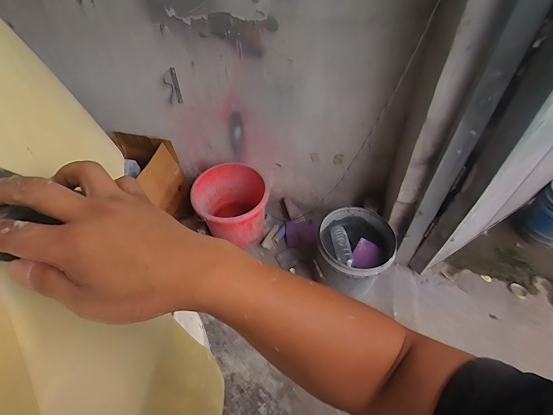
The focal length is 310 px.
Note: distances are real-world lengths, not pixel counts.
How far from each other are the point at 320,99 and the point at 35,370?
1.257 metres

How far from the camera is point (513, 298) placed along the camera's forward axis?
165.7cm

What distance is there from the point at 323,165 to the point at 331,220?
0.353m

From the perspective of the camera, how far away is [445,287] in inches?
63.25

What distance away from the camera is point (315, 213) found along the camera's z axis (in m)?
1.741

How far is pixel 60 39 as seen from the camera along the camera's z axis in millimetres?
1317

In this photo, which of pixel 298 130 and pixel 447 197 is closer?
pixel 447 197

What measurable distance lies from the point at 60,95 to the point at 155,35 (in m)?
1.119

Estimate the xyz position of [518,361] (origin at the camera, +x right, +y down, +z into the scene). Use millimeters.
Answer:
(1086, 692, 1392)

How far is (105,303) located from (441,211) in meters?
1.311

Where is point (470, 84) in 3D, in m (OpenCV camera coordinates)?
(0.544, -0.345, 0.868)

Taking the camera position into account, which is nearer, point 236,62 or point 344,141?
point 236,62

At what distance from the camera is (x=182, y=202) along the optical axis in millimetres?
1713

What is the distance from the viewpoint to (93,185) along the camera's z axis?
22.2cm

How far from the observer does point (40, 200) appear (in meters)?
0.195

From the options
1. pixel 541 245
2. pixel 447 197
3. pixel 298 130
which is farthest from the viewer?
pixel 541 245

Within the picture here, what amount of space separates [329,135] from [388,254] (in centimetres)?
62.4

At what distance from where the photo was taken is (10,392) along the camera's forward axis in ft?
0.724

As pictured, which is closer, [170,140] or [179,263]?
[179,263]

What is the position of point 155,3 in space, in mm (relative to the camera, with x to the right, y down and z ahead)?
(-452, -764, 1160)

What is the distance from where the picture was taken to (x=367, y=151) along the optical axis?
4.792ft

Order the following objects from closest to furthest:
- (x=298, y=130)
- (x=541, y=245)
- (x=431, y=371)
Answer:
(x=431, y=371)
(x=298, y=130)
(x=541, y=245)

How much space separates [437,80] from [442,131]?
0.182 metres
